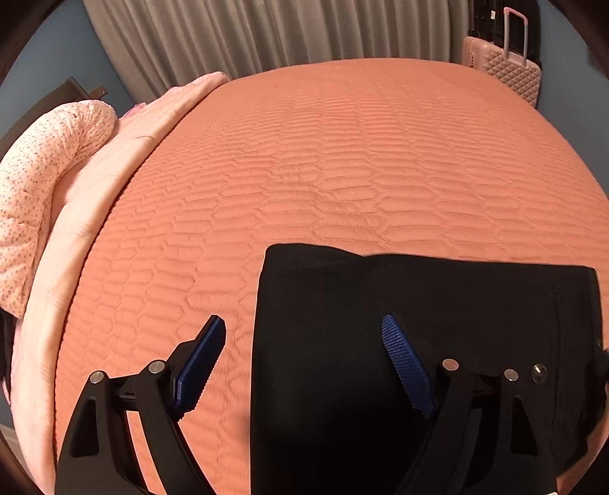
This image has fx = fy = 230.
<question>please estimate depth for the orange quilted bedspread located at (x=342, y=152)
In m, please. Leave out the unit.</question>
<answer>0.333</answer>
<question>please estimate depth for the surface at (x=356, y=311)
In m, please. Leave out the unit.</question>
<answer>0.188</answer>
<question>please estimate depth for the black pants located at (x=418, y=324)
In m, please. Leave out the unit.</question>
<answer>0.172</answer>
